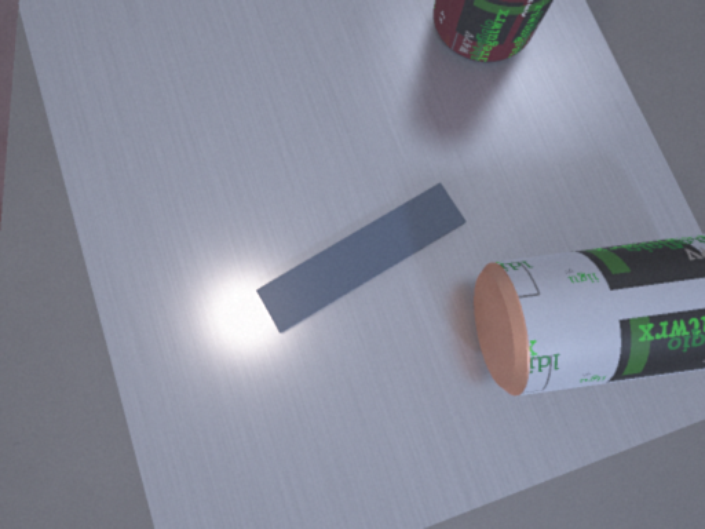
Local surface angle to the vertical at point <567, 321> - 88 degrees
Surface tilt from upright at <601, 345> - 67 degrees
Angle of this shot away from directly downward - 10 degrees
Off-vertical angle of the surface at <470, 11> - 0 degrees
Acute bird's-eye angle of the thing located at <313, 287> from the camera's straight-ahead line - 60 degrees
